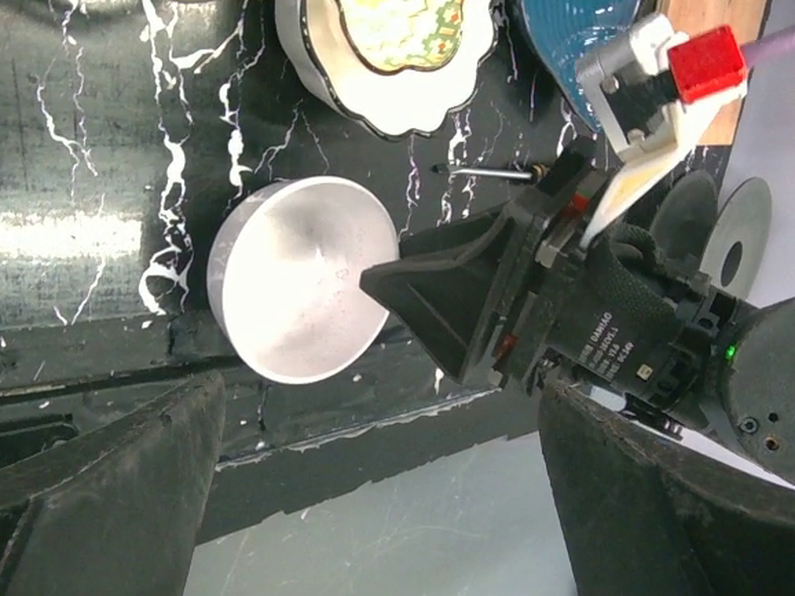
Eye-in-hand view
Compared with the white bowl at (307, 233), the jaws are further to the right in the image.
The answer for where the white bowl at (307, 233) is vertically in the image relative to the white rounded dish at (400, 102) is down.
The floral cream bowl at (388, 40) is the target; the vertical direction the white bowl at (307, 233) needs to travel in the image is up.
